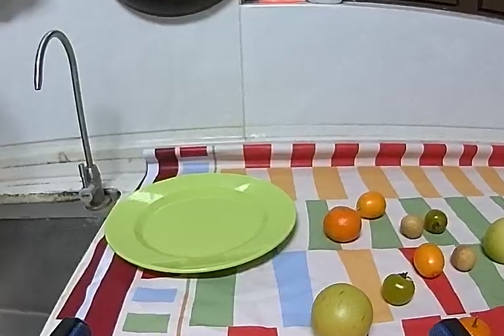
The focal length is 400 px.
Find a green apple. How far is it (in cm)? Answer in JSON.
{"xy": [503, 241], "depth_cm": 37.2}
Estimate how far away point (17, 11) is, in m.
0.509
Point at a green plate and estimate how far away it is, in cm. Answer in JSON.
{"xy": [211, 220], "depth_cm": 47.7}
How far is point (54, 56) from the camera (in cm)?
55.1
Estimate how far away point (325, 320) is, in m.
0.288
